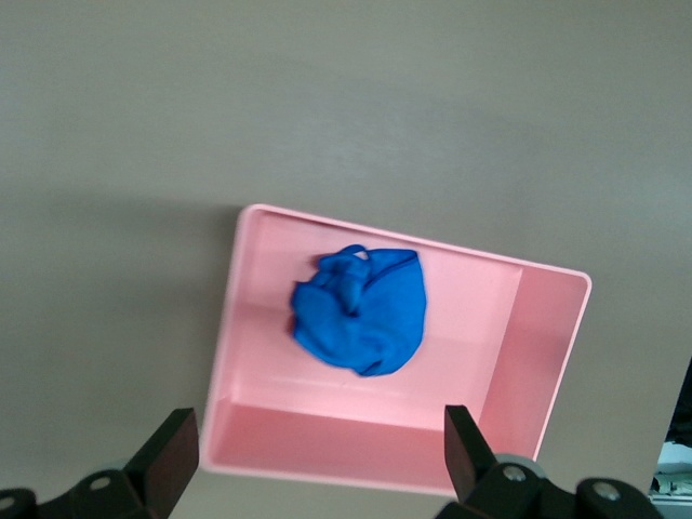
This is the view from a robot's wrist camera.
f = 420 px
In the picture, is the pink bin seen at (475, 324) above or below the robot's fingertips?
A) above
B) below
A
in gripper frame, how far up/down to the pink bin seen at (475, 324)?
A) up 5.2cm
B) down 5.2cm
B
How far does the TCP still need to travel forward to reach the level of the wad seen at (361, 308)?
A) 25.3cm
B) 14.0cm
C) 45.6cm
A
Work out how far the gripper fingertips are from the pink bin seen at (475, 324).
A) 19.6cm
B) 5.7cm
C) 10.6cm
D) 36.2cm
D
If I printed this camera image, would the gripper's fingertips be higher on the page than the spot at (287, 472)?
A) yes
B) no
A
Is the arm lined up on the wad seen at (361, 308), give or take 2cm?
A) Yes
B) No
B
